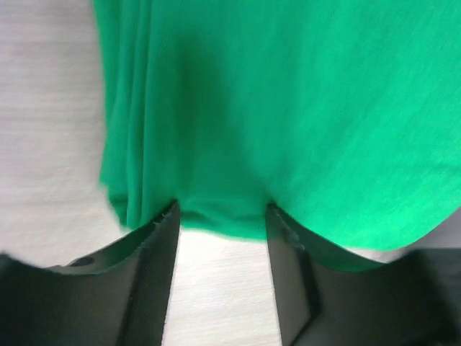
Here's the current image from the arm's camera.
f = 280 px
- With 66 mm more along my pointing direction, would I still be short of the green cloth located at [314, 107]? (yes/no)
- no
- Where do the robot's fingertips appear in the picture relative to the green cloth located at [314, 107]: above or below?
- The robot's fingertips appear below the green cloth located at [314, 107] in the picture.
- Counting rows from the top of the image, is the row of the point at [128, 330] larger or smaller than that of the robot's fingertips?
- The row number is larger for the point at [128, 330].
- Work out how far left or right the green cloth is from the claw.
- In the left-right direction, the green cloth is displaced from the claw by 45 mm to the right.
